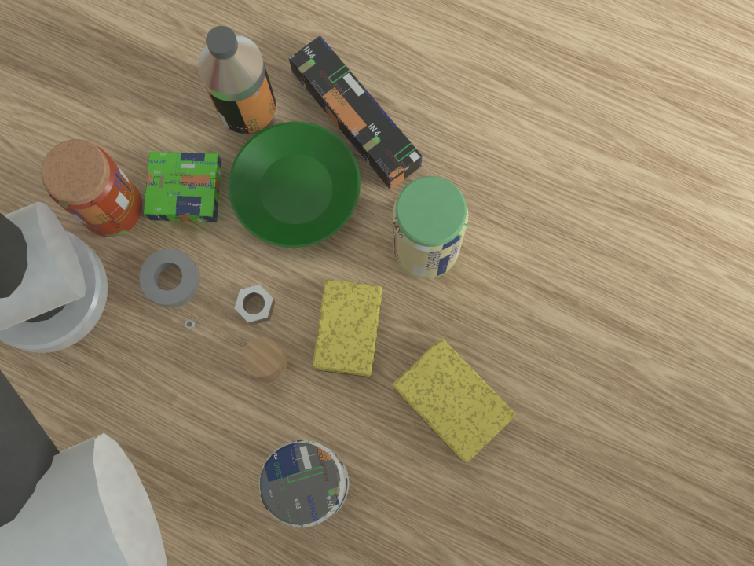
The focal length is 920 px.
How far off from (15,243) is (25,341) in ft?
0.567

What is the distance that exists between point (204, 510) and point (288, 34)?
1.844 ft

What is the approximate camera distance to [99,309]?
40.36 inches

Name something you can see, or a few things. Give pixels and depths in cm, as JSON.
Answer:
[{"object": "jar", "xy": [91, 188], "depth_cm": 93.2}, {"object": "bottle", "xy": [237, 82], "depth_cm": 95.2}]

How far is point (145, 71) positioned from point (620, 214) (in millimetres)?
585

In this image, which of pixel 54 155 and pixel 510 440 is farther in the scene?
pixel 510 440

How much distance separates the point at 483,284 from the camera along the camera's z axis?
3.415 ft

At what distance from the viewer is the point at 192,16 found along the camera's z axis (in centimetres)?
111.7

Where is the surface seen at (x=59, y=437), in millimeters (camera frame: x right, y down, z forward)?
(-349, 170, 1013)

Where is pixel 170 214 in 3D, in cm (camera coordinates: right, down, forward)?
(-23.2, -7.7, 103.7)

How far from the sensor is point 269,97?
1026 millimetres

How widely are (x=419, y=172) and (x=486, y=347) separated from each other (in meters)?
0.218

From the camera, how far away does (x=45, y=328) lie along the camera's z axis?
3.291 feet

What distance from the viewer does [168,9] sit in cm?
112.0

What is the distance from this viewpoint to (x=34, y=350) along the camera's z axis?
1.009 metres

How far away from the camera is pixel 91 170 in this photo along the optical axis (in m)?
0.936

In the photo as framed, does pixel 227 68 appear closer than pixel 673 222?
Yes

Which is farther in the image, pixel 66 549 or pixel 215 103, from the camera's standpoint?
pixel 215 103
